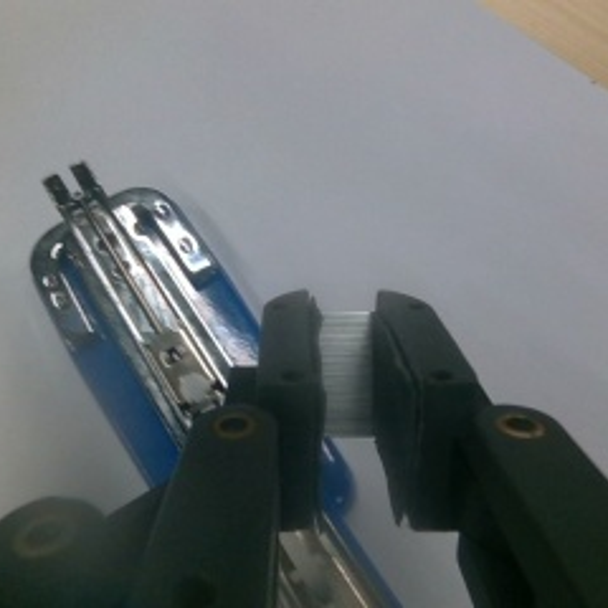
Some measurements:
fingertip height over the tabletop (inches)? 2.6
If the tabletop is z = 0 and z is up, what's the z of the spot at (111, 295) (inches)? 1.1
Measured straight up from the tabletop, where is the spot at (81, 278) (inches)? 0.8
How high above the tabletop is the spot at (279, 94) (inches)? 0.0
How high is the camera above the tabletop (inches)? 6.6
